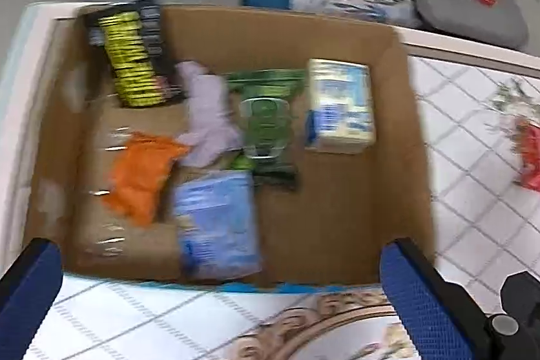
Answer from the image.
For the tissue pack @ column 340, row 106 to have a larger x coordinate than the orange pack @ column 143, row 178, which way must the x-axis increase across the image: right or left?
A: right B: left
A: right
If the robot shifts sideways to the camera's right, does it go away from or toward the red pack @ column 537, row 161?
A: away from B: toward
B: toward
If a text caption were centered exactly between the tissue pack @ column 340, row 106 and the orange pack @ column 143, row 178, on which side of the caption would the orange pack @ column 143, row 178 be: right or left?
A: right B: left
B: left
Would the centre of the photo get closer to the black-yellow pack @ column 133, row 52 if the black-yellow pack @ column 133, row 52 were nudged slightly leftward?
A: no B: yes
A: no
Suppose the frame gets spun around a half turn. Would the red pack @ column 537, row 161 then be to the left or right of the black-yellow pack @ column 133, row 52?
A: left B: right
A: left
